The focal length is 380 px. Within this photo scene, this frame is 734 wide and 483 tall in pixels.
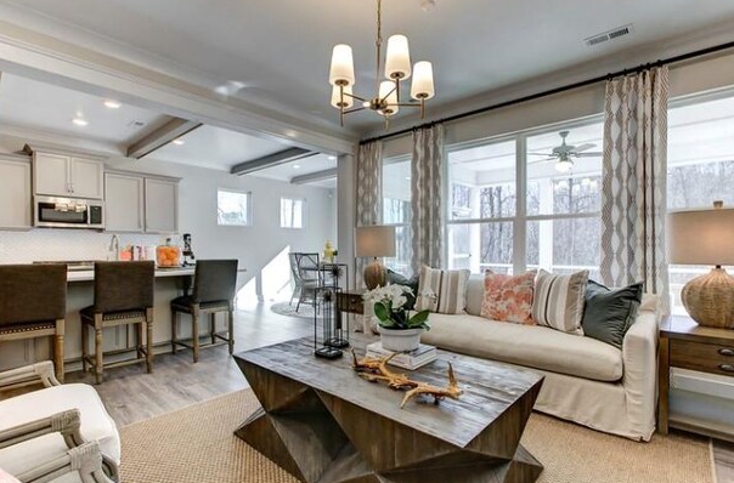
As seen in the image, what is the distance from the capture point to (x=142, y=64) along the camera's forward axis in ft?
10.2

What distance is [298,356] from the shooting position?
2268 mm

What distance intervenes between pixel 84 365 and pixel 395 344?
10.3 ft

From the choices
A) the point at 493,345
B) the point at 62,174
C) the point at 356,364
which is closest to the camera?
the point at 356,364

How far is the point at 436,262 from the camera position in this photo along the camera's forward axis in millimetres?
4317

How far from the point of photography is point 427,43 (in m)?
2.97

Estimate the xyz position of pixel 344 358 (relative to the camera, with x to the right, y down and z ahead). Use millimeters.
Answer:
(-131, 679, 2214)

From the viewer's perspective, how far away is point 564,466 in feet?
6.74

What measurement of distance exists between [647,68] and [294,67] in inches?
113

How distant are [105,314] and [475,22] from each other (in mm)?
3826

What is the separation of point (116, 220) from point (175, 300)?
2.71 m

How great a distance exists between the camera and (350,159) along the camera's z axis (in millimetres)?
5190

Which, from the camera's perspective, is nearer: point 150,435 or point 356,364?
point 356,364

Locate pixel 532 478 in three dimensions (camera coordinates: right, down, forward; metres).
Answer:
(0.80, 1.15, 1.86)

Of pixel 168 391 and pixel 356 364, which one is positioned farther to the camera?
pixel 168 391

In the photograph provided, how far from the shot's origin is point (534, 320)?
3.10 metres

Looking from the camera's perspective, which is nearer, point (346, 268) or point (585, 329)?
point (585, 329)

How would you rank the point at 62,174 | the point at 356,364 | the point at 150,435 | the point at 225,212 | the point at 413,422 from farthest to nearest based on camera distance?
the point at 225,212 > the point at 62,174 > the point at 150,435 > the point at 356,364 > the point at 413,422

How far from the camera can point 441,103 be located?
4.25 meters

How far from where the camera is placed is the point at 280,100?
13.2 ft

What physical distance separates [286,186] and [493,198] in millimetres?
5532

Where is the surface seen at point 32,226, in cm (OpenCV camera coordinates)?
(-452, -20, 511)

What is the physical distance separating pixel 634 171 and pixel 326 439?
306cm
